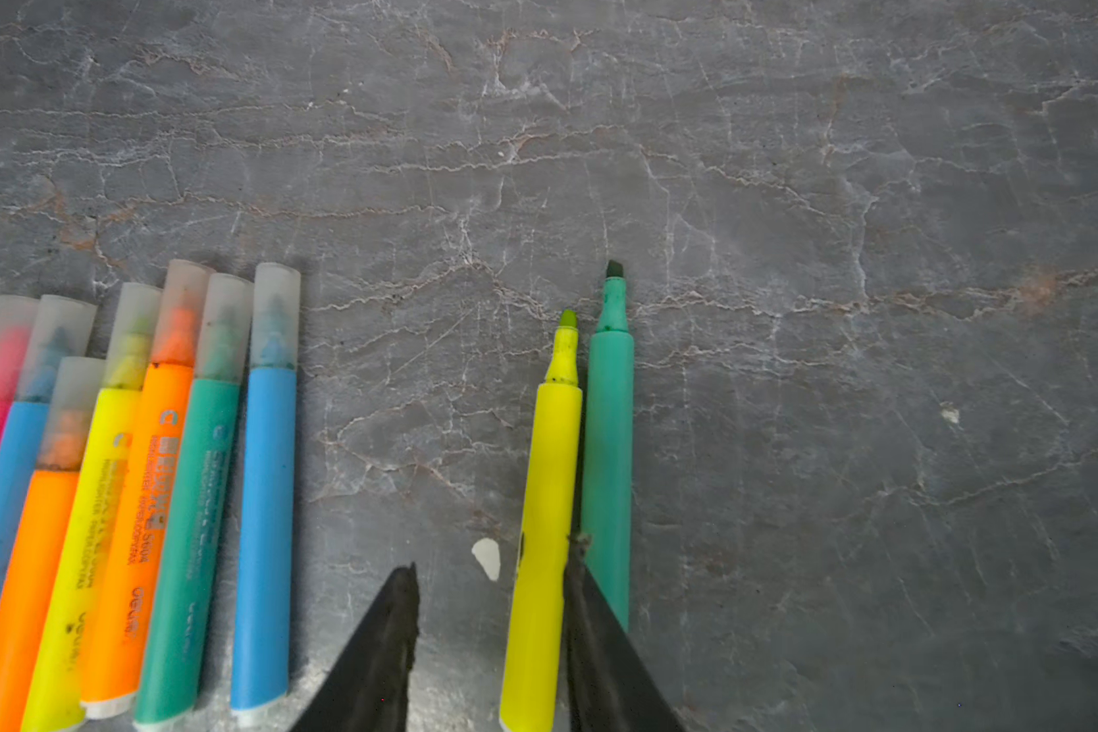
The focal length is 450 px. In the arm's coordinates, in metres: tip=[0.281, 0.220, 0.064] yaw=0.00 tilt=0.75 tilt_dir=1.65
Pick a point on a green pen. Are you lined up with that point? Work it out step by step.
Green pen: pixel (611, 349)
Where the gripper would land if lowered vertically: (492, 551)
Error right in the image ≈ 0.041 m
Error up in the image ≈ 0.059 m
Image right, in the arm's axes = (cos(yaw), sin(yaw)) = (cos(0.00), sin(0.00)) = (1.000, 0.000)
Image up, in the arm's axes = (-sin(yaw), cos(yaw)) = (0.000, 1.000)
Move = error right × image right + error up × image up = 0.041 × (1.000, 0.000) + 0.059 × (0.000, 1.000) = (0.041, 0.059) m
Target = tip + move = (0.281, 0.220) + (0.041, 0.059) = (0.322, 0.279) m
Distance to move = √(0.041² + 0.059²) = 0.072 m
Lined up (within 0.02 m)? 0.072 ≥ 0.02, so no
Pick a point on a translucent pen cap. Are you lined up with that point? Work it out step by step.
Translucent pen cap: pixel (278, 281)
Where the gripper would land if lowered vertically: (492, 551)
Error right in the image ≈ -0.074 m
Error up in the image ≈ 0.085 m
Image right, in the arm's axes = (cos(yaw), sin(yaw)) = (cos(0.00), sin(0.00)) = (1.000, 0.000)
Image up, in the arm's axes = (-sin(yaw), cos(yaw)) = (0.000, 1.000)
Move = error right × image right + error up × image up = -0.074 × (1.000, 0.000) + 0.085 × (0.000, 1.000) = (-0.074, 0.085) m
Target = tip + move = (0.281, 0.220) + (-0.074, 0.085) = (0.207, 0.305) m
Distance to move = √((-0.074)² + 0.085²) = 0.113 m
Lined up (within 0.02 m)? 0.113 ≥ 0.02, so no
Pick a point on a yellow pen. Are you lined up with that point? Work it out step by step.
Yellow pen: pixel (528, 695)
Where the gripper would land if lowered vertically: (492, 551)
Error right in the image ≈ 0.010 m
Error up in the image ≈ -0.033 m
Image right, in the arm's axes = (cos(yaw), sin(yaw)) = (cos(0.00), sin(0.00)) = (1.000, 0.000)
Image up, in the arm's axes = (-sin(yaw), cos(yaw)) = (0.000, 1.000)
Move = error right × image right + error up × image up = 0.010 × (1.000, 0.000) + (-0.033) × (0.000, 1.000) = (0.010, -0.033) m
Target = tip + move = (0.281, 0.220) + (0.010, -0.033) = (0.291, 0.187) m
Distance to move = √(0.010² + (-0.033)²) = 0.034 m
Lined up (within 0.02 m)? 0.034 ≥ 0.02, so no
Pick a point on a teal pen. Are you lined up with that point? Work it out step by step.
Teal pen: pixel (186, 572)
Where the gripper would land if lowered vertically: (492, 551)
Error right in the image ≈ -0.094 m
Error up in the image ≈ -0.004 m
Image right, in the arm's axes = (cos(yaw), sin(yaw)) = (cos(0.00), sin(0.00)) = (1.000, 0.000)
Image up, in the arm's axes = (-sin(yaw), cos(yaw)) = (0.000, 1.000)
Move = error right × image right + error up × image up = -0.094 × (1.000, 0.000) + (-0.004) × (0.000, 1.000) = (-0.094, -0.004) m
Target = tip + move = (0.281, 0.220) + (-0.094, -0.004) = (0.187, 0.216) m
Distance to move = √((-0.094)² + (-0.004)²) = 0.094 m
Lined up (within 0.02 m)? 0.094 ≥ 0.02, so no
